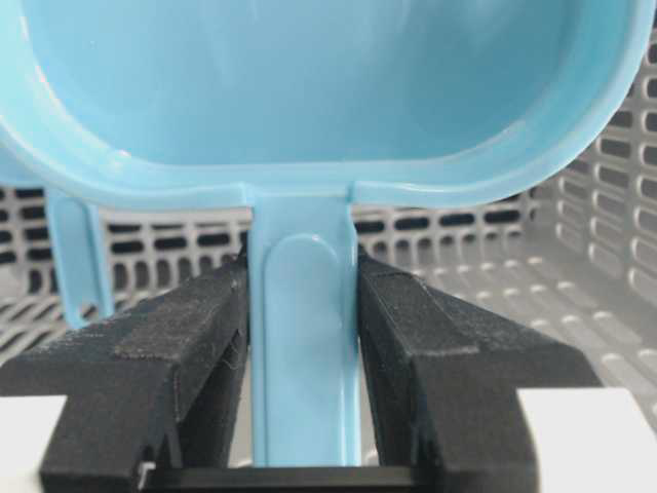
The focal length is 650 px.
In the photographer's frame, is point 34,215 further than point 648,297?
Yes

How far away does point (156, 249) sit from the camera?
407 mm

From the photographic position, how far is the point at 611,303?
0.321 metres

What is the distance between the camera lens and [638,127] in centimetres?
30.5

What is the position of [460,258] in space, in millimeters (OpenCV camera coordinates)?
(88, 10, 398)

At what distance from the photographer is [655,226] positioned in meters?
0.306

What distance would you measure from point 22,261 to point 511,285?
11.80 inches

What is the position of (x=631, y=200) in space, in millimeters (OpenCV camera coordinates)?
(152, -20, 313)

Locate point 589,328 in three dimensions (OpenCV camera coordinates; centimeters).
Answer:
(13.1, 4.1, 31.2)

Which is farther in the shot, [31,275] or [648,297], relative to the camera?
[31,275]

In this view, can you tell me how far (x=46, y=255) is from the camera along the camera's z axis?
42.0cm

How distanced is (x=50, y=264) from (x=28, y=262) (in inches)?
0.55

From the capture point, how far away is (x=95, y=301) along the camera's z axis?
323 mm

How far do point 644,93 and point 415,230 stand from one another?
154mm

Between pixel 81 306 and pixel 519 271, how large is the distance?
0.240 metres

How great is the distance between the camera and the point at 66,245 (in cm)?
32.1

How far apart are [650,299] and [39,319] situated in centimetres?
32.6

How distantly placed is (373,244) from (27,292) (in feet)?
0.721

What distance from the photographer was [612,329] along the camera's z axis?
30.7 centimetres

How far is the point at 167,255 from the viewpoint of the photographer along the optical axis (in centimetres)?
40.3
